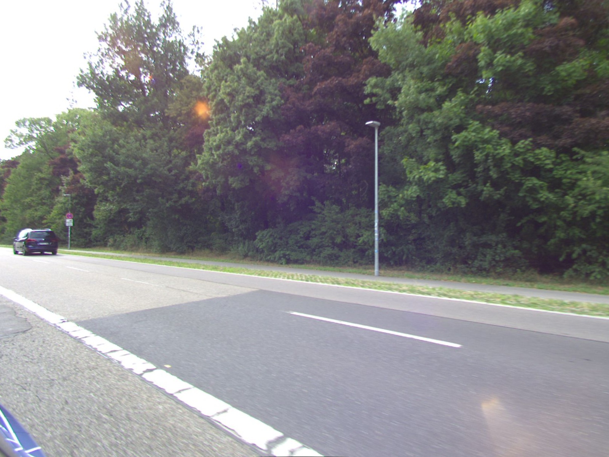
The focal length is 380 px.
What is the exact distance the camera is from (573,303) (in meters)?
7.50

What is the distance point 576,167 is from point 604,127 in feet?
3.90

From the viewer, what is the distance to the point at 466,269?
1322 cm

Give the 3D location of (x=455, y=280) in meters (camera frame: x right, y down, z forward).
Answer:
(4.75, 1.60, 11.95)

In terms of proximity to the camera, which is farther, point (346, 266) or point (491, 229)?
point (346, 266)

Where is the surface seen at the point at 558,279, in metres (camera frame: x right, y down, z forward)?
(7.92, 1.56, 11.87)

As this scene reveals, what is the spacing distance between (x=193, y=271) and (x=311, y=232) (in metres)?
6.67

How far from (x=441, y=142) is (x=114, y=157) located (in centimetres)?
2275

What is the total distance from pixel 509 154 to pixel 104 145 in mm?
24549

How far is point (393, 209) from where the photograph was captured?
55.6 ft

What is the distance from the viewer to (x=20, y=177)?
50181 mm

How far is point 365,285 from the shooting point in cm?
982

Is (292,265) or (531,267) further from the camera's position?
(292,265)

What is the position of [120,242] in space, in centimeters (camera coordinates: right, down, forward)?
(-1656, 121, 3415)

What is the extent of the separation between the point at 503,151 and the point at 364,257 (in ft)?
27.5

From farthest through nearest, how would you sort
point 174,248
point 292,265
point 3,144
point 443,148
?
1. point 3,144
2. point 174,248
3. point 292,265
4. point 443,148

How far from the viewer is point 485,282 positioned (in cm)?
1141

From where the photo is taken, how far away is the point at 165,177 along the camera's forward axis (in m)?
25.3

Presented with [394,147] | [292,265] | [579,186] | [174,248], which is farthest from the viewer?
[174,248]

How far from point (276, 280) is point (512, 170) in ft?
24.4

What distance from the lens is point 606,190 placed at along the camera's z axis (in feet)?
32.0

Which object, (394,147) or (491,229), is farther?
(394,147)

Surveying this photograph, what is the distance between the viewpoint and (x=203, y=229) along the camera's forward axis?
88.6ft
